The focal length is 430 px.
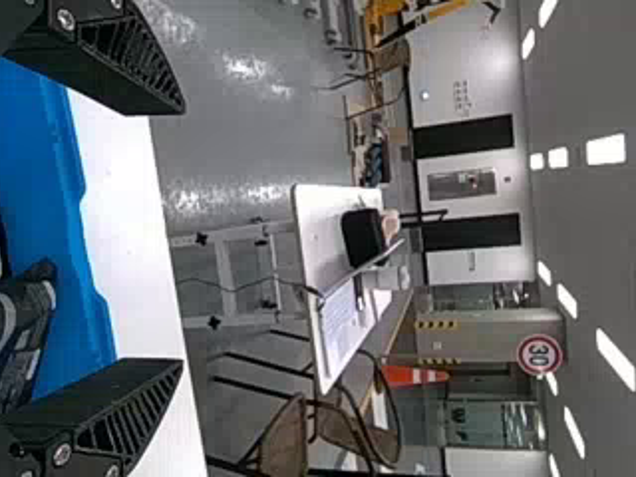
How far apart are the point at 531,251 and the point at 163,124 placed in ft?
24.431

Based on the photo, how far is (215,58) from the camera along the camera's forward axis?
232.6cm

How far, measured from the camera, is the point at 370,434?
1.840m

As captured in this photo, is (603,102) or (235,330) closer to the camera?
(235,330)

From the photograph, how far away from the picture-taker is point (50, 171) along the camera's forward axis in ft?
1.118

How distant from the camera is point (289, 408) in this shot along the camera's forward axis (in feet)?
5.324

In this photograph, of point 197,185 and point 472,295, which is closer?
point 197,185

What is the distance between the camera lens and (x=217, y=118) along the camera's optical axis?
7.571 ft

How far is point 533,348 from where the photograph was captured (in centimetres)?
462.0

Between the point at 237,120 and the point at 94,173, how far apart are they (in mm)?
2133

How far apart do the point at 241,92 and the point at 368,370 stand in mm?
3388

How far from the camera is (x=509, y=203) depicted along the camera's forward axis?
25.136ft

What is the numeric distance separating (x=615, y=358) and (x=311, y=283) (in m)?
4.990

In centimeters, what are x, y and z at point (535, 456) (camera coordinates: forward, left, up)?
(838.4, -438.2, -439.4)

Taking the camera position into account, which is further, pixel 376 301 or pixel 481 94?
pixel 481 94

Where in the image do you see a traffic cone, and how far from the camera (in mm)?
(412, 376), 4616 mm

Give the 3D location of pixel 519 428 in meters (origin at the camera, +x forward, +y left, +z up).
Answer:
(8.343, -4.029, -3.800)

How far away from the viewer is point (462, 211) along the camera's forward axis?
787.4 cm
